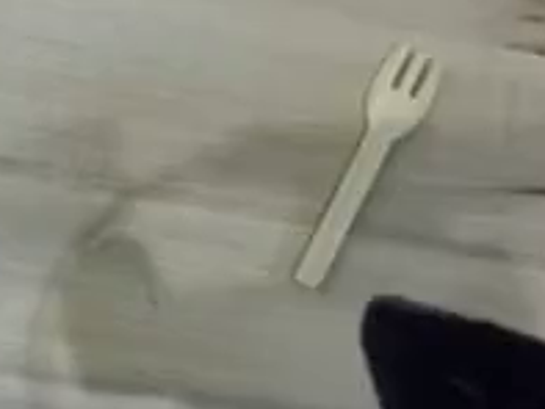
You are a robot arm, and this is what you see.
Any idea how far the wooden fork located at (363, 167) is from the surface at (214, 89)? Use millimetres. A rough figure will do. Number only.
73
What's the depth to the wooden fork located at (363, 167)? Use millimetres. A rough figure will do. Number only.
451
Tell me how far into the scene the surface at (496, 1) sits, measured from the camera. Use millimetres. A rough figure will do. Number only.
461
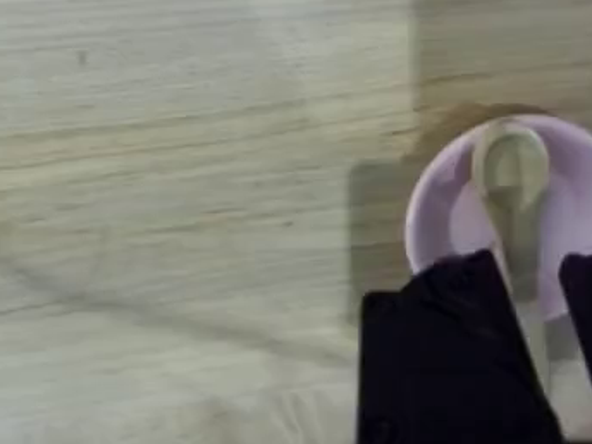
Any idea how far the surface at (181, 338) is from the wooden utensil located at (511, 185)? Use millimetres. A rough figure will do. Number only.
133
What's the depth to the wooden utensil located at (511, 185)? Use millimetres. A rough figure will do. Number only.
197
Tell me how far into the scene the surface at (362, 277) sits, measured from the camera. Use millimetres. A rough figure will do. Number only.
229
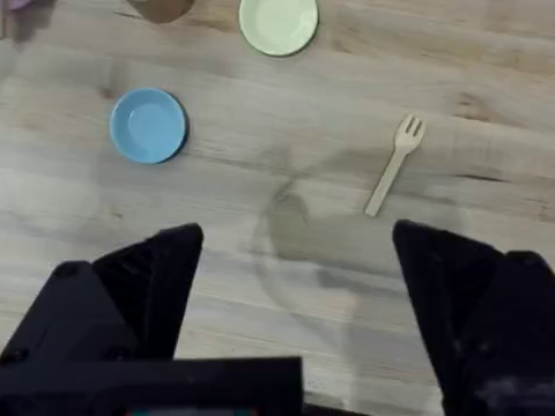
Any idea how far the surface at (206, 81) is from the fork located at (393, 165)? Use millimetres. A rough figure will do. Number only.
215
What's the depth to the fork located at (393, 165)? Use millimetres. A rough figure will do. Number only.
435
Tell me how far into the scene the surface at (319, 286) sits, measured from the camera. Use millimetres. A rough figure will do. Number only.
455
